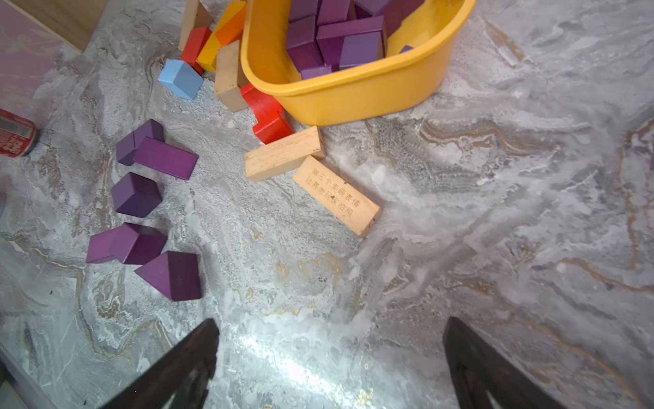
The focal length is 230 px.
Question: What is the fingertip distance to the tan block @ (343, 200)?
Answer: 0.095 m

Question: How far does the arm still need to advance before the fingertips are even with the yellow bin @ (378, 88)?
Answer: 0.110 m

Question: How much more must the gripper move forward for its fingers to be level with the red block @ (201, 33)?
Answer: 0.297 m

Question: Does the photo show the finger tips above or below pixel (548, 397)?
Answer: above

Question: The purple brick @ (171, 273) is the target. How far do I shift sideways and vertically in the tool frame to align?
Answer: left: 0.132 m, down: 0.049 m

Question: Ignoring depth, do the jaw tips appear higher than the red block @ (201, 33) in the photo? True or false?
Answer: false

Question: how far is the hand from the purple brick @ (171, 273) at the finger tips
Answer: 0.164 m

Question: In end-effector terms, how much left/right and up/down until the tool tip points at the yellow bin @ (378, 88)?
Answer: right: 0.033 m, up: 0.081 m

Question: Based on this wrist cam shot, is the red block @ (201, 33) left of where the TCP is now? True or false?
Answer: true

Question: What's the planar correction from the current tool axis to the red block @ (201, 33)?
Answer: left: 0.169 m, up: 0.137 m

